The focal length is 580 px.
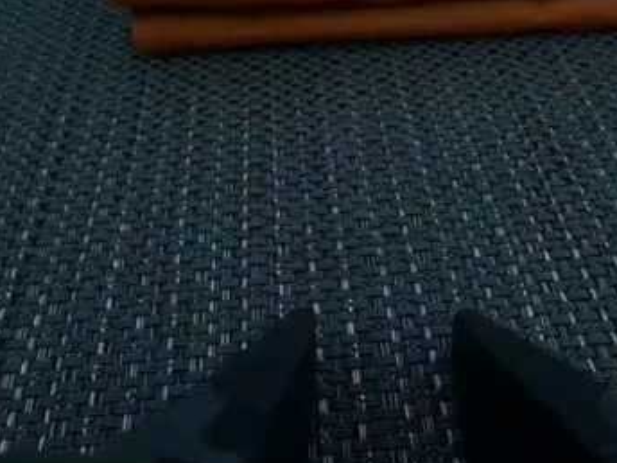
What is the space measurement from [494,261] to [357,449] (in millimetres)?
51

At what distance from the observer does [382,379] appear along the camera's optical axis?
0.356 ft

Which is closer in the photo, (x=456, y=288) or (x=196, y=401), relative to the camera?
(x=196, y=401)

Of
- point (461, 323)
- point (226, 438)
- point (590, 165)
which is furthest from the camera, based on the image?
point (590, 165)

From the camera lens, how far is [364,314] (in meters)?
0.117

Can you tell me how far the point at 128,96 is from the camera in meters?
0.169

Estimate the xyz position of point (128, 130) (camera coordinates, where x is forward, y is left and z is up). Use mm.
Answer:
(160, 49, 28)

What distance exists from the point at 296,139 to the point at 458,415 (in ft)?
0.267

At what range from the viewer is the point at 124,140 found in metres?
0.157

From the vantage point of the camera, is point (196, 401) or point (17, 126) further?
point (17, 126)

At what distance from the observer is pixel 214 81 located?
0.170 meters

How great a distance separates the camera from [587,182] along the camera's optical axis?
139 mm

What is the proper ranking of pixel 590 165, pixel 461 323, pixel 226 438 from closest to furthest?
pixel 226 438 → pixel 461 323 → pixel 590 165

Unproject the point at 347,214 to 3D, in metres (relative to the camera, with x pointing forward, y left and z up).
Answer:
(0.136, -0.009, 0.004)

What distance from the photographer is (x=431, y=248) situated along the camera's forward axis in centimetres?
12.8

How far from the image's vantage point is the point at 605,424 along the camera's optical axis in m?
0.064

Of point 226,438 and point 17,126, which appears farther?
point 17,126

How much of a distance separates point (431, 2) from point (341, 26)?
0.092ft

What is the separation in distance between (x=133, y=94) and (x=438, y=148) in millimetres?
88

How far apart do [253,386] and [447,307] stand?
0.188 feet

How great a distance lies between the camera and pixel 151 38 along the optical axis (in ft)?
0.565

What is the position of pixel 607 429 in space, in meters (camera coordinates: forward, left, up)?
(0.062, -0.033, -0.022)

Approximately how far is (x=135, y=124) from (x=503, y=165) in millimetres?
98
